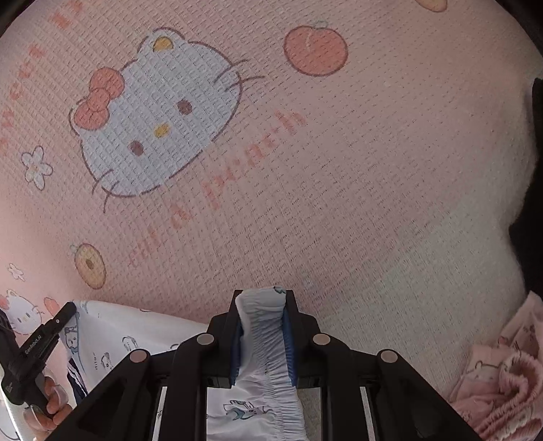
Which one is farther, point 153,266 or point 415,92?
point 153,266

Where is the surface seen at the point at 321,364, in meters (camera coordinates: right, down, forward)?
(0.018, 0.051, 0.066)

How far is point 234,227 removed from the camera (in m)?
0.172

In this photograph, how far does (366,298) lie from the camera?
4.83 inches

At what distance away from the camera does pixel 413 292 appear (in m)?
0.112

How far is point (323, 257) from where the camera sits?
0.141 metres

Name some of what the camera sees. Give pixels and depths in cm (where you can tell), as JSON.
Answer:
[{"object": "black cloth", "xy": [539, 212]}, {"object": "pink blanket", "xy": [338, 168], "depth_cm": 15.2}, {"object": "crumpled pink garment", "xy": [507, 381]}]

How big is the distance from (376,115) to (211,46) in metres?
0.160

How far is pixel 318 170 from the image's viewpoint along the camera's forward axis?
0.518ft

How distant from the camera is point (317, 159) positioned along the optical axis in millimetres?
160

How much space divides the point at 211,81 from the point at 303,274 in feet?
0.610

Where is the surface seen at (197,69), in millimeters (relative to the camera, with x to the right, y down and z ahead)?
(-68, -142, 164)

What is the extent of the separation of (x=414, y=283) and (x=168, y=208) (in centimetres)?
21.2

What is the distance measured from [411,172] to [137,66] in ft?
0.832

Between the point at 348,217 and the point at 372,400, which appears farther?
the point at 348,217

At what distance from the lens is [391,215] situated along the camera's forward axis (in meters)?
0.130

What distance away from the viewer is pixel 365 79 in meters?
0.159

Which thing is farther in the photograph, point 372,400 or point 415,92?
point 415,92
